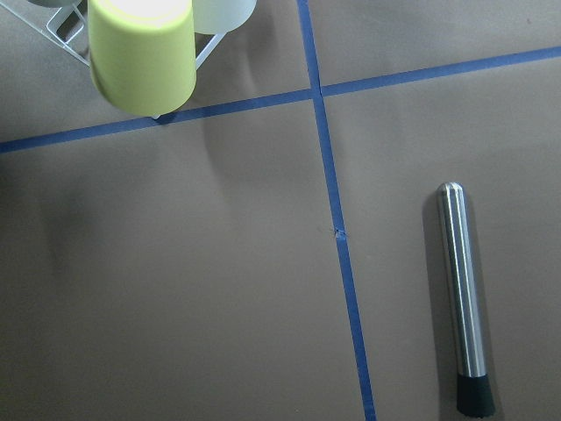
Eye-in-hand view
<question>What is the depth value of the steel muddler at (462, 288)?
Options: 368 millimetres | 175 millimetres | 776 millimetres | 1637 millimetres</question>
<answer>368 millimetres</answer>
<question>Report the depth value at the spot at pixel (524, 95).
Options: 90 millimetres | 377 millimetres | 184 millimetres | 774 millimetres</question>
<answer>377 millimetres</answer>
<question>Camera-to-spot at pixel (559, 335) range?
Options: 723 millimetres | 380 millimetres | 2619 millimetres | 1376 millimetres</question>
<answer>380 millimetres</answer>
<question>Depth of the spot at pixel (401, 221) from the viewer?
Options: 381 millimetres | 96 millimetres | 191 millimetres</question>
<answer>381 millimetres</answer>
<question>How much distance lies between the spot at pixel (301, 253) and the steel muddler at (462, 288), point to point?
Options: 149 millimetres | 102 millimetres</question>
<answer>149 millimetres</answer>
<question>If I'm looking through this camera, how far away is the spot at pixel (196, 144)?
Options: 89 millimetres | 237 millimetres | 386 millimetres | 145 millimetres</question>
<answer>386 millimetres</answer>
